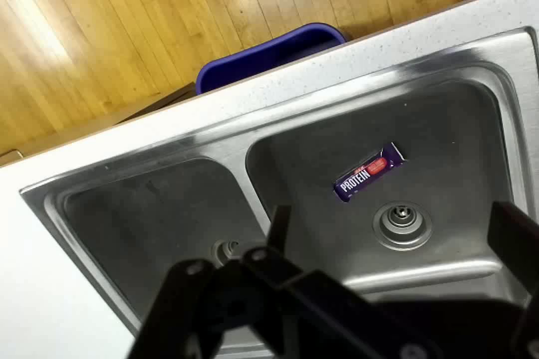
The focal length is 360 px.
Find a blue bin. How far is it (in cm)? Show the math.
Location: (260, 59)
Opposite edges: (196, 80), (337, 29)
Apparent size = √((337 − 196)² + (80 − 29)²) = 150 px
Actual size ≈ 35.7 cm
Distance from the camera = focal length × actual size / apparent size = 360 × 35.7 / 150 = 85.7 cm
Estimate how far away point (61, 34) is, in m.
1.407
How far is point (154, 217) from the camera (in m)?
0.794
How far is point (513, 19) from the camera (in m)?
0.399
